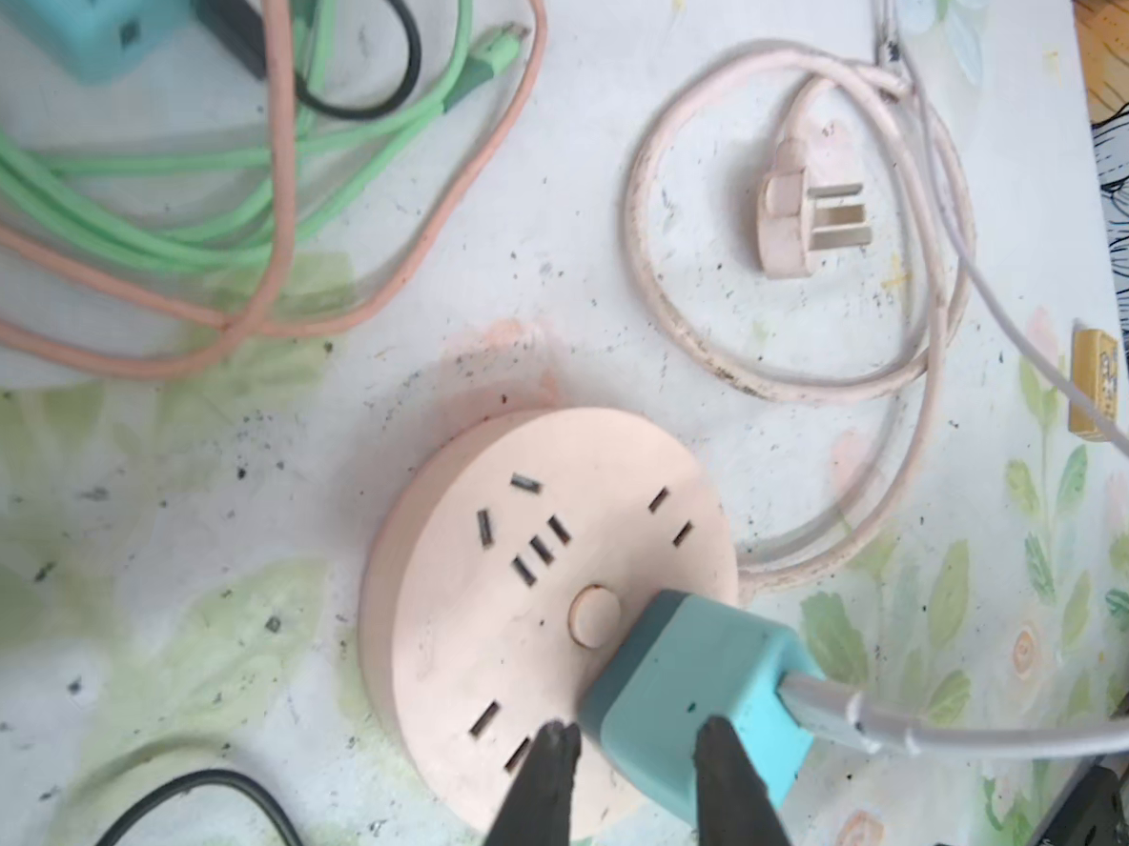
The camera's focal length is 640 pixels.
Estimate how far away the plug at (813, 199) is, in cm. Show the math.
True size: about 3.7 cm
Opposite edges: (757, 210), (861, 191)
Size in the image = sqrt((861 - 757)^2 + (210 - 191)^2) = 106 px
Distance from the camera = focal length * true size / size in the image = 640 * 3.7 / 106 = 22.3 cm
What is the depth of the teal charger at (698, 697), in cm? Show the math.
True size: about 4.9 cm
Opposite edges: (622, 644), (799, 768)
Size in the image = sqrt((799 - 622)^2 + (768 - 644)^2) = 216 px
Distance from the camera = focal length * true size / size in the image = 640 * 4.9 / 216 = 14.5 cm
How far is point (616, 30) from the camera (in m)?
0.213
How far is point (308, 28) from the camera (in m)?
0.157
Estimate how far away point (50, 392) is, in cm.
12.9
